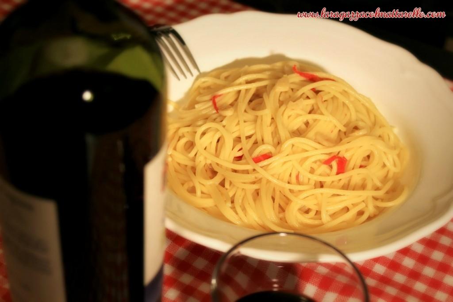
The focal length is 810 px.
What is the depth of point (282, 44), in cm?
56.6
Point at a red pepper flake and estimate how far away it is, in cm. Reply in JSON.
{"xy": [309, 75], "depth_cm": 53.2}
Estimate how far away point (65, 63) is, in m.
0.300
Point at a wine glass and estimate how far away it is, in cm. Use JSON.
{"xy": [287, 272], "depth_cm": 41.0}
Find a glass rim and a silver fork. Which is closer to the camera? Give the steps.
Glass rim: pixel (281, 234), depth ≈ 38.4 cm
Silver fork: pixel (173, 50), depth ≈ 53.4 cm
Compare the depths: 38.4 < 53.4
Closer: glass rim
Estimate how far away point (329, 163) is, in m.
0.493
